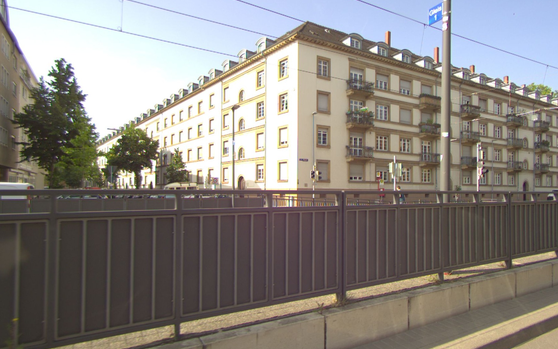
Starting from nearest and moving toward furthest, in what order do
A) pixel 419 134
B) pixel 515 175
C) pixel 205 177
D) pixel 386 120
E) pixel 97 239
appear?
pixel 97 239, pixel 386 120, pixel 419 134, pixel 205 177, pixel 515 175

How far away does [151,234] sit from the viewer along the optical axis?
10.1m

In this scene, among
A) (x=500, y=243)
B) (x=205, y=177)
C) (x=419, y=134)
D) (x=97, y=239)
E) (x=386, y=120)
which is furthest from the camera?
(x=205, y=177)

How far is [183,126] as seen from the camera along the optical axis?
165ft

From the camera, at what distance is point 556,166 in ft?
180

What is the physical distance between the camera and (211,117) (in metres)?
43.1

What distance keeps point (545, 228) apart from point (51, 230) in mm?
11154

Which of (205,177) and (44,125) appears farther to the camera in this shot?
(205,177)

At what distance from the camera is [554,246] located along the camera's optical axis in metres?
5.03

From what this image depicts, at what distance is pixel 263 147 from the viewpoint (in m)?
33.3

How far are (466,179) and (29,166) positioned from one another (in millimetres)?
63896

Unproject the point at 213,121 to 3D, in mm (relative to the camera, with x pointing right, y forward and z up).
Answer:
(-8417, 42186, 6603)

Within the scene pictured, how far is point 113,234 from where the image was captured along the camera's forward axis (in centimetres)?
979

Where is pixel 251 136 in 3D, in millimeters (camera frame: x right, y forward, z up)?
(-2943, 35177, 3936)

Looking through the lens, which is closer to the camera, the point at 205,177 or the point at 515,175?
the point at 205,177

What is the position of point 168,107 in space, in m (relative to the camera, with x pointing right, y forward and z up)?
(-18.73, 55.71, 10.98)

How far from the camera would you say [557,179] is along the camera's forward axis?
55370mm

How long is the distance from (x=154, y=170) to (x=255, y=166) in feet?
111

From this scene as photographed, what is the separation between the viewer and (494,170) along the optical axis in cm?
4610

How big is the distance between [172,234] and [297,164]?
20244mm

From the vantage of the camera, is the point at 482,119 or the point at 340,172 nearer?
the point at 340,172

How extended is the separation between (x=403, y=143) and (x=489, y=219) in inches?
1379

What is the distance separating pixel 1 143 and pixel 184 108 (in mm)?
23963
